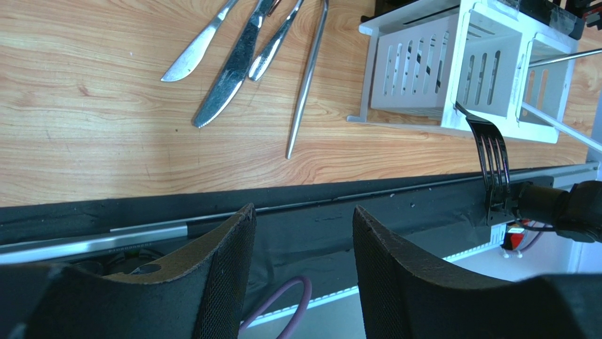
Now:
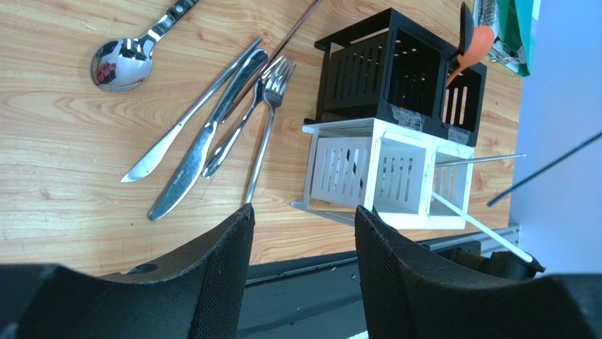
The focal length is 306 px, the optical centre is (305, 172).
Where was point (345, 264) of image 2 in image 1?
[404, 192]
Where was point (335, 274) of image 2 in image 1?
[392, 201]
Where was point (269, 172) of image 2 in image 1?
[322, 79]
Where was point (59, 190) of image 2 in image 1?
[97, 86]
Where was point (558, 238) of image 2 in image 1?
out of view
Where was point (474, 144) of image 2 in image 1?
[578, 36]
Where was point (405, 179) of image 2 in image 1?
[489, 78]
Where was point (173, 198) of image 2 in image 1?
[218, 103]
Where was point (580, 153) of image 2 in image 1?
out of view
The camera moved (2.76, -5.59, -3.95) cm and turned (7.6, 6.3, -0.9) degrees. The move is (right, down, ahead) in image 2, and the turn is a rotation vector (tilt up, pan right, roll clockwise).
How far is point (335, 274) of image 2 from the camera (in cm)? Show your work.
In image 1: (392, 201)
Lens distortion: small
With the camera's turn undone = (392, 201) rotated by (-7.6, -6.3, 0.9) degrees = (357, 243)
Disparity in y = 243 − 274 = -31 px
Pixels from centre = 243 − 172 = 71 px
Depth = (focal length × move down − pixels from centre × move ahead) / disparity = (306 × (-5.59) − 71 × (-3.95)) / (-31) = (-1710.54 − (-280.45)) / (-31) = -1430.09 / (-31) = 46.1 cm
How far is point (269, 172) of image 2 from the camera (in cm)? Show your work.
In image 1: (322, 79)
Lens distortion: small
With the camera's turn undone = (322, 79) rotated by (-7.6, -6.3, 0.9) degrees = (289, 122)
Disparity in y = 122 − 172 = -50 px
Pixels from centre = 122 − 172 = -50 px
Depth = (focal length × move down − pixels from centre × move ahead) / disparity = (306 × (-5.59) − (-50) × (-3.95)) / (-50) = (-1710.54 − 197.5) / (-50) = -1908.04 / (-50) = 38.2 cm
